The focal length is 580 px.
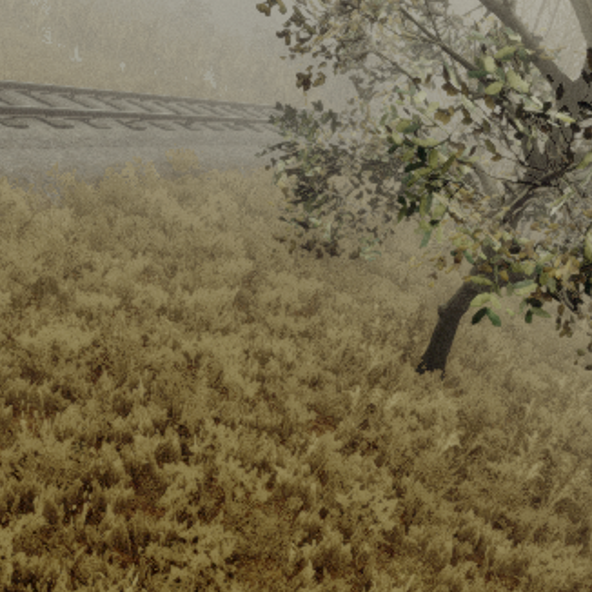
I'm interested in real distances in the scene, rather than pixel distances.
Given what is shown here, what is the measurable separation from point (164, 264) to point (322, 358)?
3.07 meters

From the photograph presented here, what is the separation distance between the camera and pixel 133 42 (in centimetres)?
2351

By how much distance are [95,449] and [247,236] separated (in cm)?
611

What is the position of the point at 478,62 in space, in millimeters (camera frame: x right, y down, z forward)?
(1206, -1474, 3921)

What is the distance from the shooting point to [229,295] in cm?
856

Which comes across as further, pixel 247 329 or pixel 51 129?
pixel 51 129

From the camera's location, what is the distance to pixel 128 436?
591 centimetres

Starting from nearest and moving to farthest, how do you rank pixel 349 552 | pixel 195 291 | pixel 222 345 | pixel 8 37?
pixel 349 552
pixel 222 345
pixel 195 291
pixel 8 37

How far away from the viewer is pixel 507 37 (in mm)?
3753

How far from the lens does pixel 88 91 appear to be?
15789 millimetres

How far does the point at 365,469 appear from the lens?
5.86m

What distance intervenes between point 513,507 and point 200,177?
33.9 feet

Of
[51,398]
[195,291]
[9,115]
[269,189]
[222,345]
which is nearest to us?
[51,398]

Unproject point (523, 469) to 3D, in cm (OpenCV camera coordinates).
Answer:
(265, 201, 623)

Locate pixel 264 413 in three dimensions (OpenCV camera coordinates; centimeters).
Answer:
(-33, 136, 657)

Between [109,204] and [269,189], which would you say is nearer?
[109,204]

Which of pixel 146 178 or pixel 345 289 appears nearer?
pixel 345 289

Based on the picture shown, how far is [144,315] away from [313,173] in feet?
12.7

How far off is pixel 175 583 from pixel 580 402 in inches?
264

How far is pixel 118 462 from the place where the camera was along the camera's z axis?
517cm

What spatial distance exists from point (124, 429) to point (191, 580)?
208 cm
